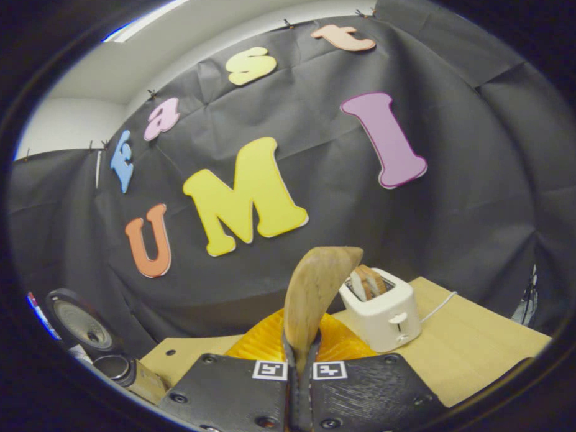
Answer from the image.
Query: Tell me how far into the scene the wooden spoon located at [312, 301] sits, measured from the camera. Answer in m.
Result: 0.084 meters
Query: Identify the one closer to the camera: pixel [181, 158] or pixel [255, 342].
Result: pixel [255, 342]
Query: For this image, determine the depth of pixel [277, 151]. Answer in m.
Result: 0.570 meters
